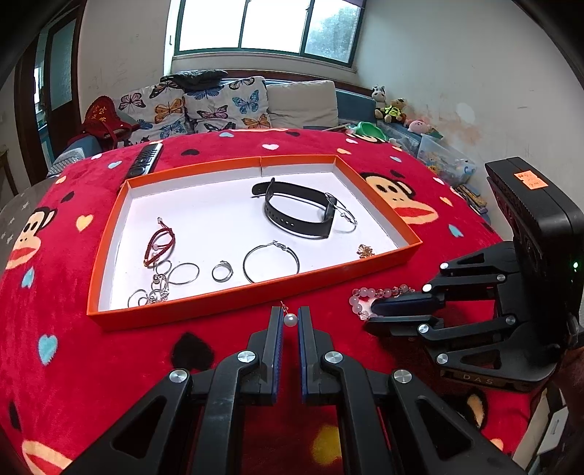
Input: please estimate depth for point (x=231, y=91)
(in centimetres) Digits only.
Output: 122.1
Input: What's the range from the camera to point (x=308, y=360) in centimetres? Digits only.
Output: 8.0
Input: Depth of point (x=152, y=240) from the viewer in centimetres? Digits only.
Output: 18.8
